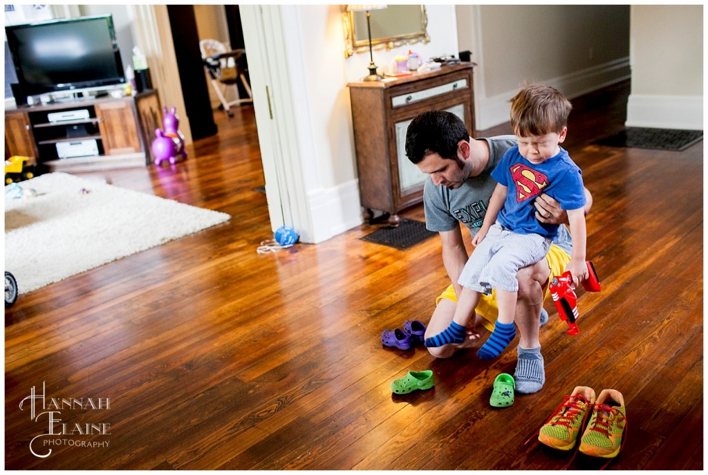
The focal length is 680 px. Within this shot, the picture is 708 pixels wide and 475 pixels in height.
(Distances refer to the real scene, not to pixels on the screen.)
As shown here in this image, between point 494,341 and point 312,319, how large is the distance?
0.96 meters

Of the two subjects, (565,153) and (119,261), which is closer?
(565,153)

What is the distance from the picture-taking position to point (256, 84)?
3.67 meters

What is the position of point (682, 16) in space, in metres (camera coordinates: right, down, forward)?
(2.53, -1.70, 5.25)

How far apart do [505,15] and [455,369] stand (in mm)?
4865

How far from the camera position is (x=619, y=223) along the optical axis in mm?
3549

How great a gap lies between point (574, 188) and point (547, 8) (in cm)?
535

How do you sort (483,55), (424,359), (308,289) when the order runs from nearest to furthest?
(424,359) < (308,289) < (483,55)

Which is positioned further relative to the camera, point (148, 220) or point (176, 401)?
point (148, 220)

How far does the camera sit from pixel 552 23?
691 centimetres

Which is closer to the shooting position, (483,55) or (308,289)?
(308,289)

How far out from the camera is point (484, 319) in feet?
7.95

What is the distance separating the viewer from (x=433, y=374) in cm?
232

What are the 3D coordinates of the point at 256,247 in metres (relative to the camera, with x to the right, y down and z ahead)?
(-0.55, 0.05, 3.85)

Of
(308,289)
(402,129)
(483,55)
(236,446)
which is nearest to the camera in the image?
(236,446)

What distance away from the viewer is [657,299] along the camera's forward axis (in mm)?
2676

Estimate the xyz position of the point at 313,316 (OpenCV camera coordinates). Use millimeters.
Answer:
(-173, 337, 2904)

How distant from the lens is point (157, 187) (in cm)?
543

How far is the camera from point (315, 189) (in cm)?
380

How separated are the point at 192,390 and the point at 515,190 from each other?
4.28 ft

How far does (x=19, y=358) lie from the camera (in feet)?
9.15

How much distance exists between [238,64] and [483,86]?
12.5 feet

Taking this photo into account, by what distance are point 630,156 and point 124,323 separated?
3.57 metres
